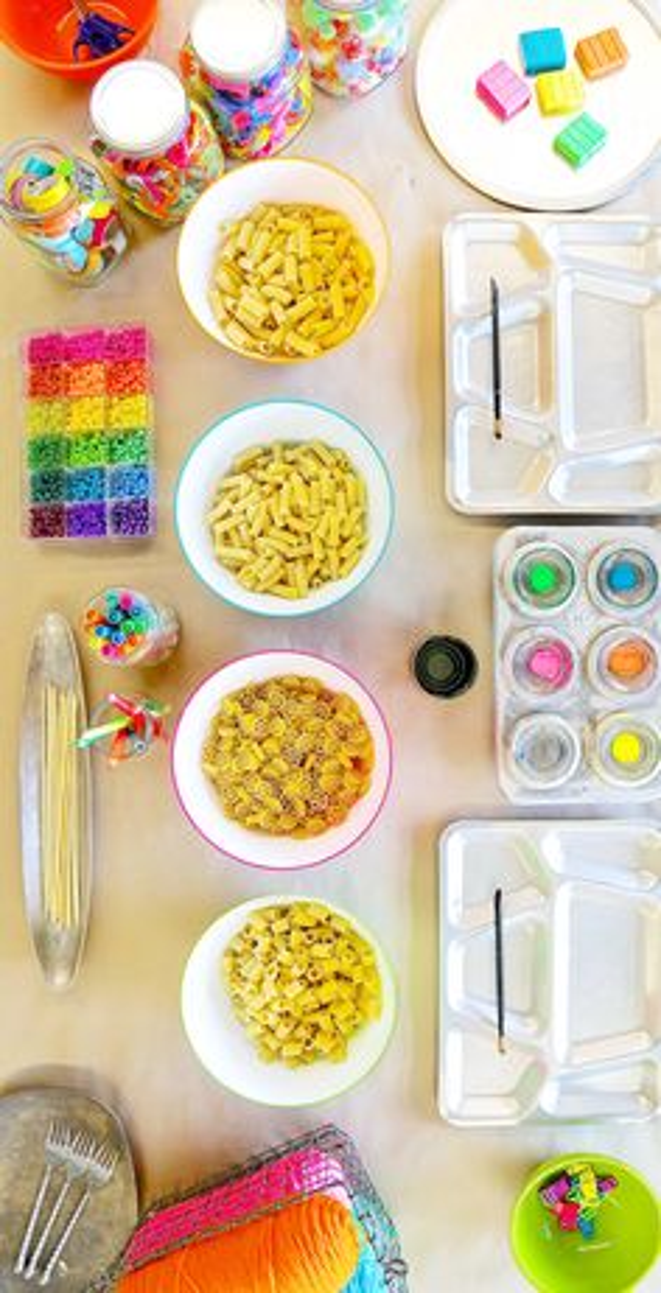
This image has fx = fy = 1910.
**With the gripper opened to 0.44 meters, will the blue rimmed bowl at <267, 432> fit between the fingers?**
Yes

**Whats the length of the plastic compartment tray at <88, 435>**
Along its longest axis, the plastic compartment tray at <88, 435> measures 0.21 meters.

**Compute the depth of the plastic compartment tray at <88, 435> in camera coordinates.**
The scene depth at the plastic compartment tray at <88, 435> is 1.95 meters.

